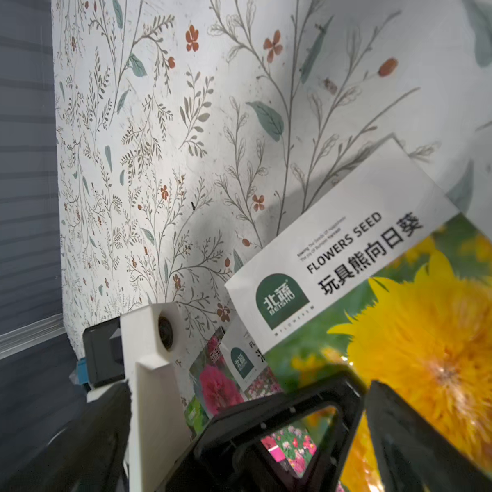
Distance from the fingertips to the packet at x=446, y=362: 0.09 m.
